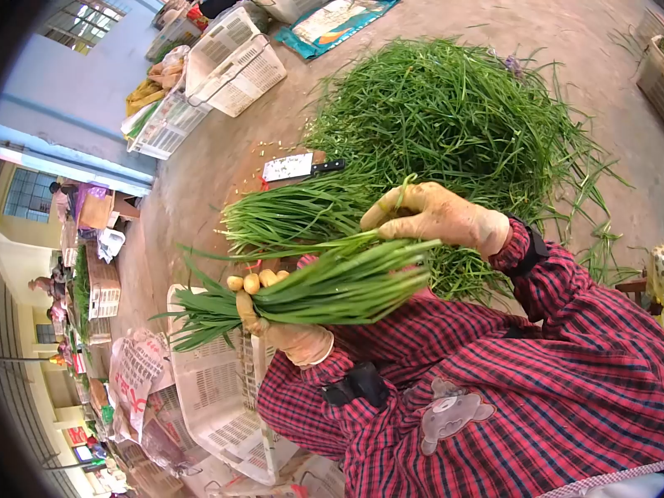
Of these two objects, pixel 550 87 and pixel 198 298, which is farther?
pixel 550 87

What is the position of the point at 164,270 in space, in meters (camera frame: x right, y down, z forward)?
(-1.169, 0.150, 1.489)

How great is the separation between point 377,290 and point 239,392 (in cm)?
115.6

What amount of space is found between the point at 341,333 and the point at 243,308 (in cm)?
17.3

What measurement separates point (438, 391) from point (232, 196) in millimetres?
811

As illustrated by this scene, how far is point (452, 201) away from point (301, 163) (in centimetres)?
52.5

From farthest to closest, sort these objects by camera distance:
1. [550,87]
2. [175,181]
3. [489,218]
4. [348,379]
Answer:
[175,181] → [550,87] → [348,379] → [489,218]

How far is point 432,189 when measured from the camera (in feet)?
0.89

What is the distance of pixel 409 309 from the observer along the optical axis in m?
0.37

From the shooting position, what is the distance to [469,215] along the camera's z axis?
0.836 ft

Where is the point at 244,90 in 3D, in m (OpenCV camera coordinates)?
(-0.492, -0.838, 1.123)

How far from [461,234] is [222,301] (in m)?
0.32

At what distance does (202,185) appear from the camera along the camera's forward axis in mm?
1319

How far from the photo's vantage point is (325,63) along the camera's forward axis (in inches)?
41.93

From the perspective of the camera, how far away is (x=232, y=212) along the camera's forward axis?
715 mm

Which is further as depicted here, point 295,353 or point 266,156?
point 266,156

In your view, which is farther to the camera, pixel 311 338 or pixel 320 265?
pixel 311 338

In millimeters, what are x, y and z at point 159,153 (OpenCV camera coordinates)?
(-1308, -693, 1487)

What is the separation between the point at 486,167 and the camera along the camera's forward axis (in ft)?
2.04

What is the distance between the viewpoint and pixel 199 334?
0.35 metres

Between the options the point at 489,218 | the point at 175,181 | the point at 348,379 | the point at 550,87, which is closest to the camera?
the point at 489,218

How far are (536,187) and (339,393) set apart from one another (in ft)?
2.71

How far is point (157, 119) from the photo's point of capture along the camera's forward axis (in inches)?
47.98
